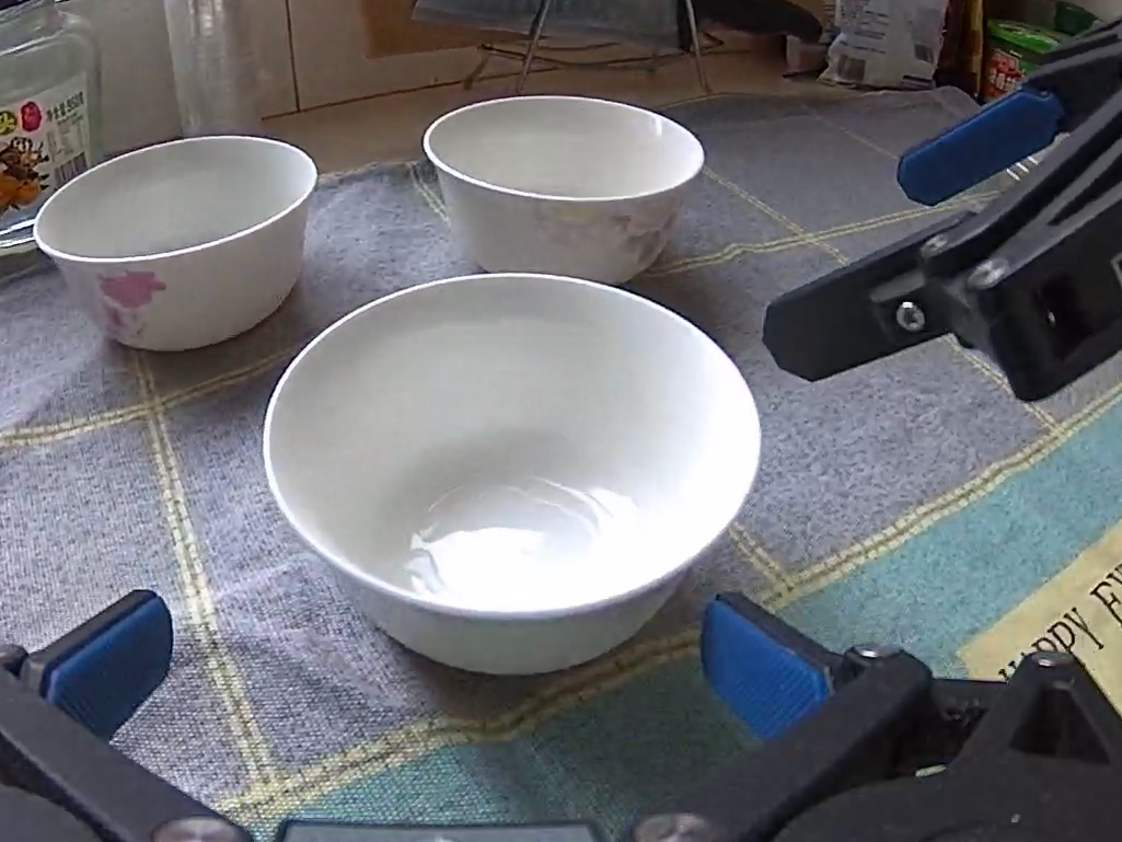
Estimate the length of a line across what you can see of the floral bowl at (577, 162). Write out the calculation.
True span: about 8.8 cm
Opposite edges: (439, 175), (682, 198)
Apparent span = sqrt((682 - 439)^2 + (198 - 175)^2) = 244 px
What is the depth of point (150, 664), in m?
0.123
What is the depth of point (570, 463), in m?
0.228
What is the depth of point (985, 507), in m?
0.220
